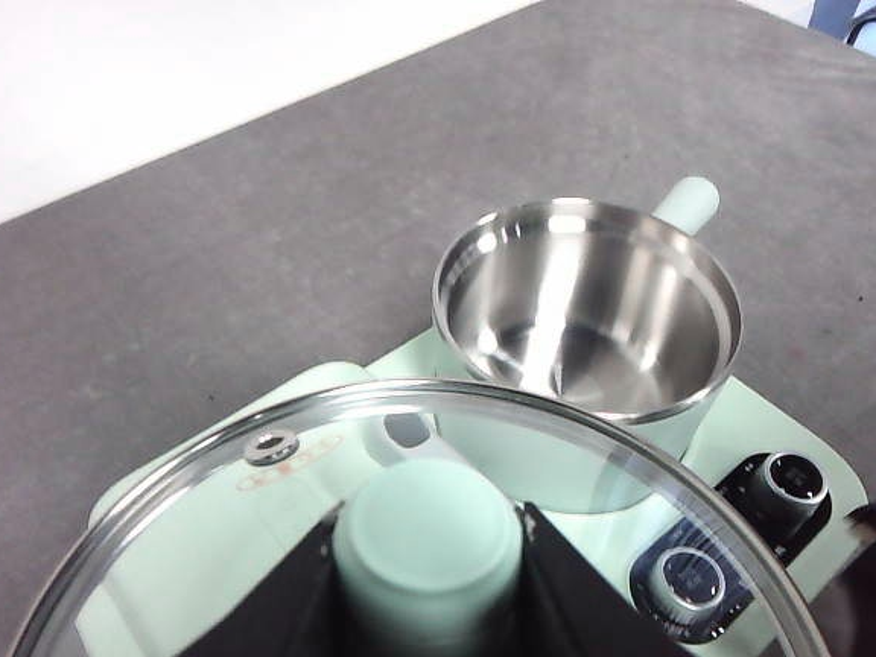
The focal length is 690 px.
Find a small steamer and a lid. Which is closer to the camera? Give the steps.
Small steamer: pixel (694, 276), depth ~ 38.0 cm
Lid: pixel (206, 517), depth ~ 16.0 cm
Depths: 16.0 < 38.0
Closer to the camera: lid
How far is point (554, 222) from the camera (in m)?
0.40
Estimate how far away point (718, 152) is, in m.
0.68
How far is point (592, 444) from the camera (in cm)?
17.9
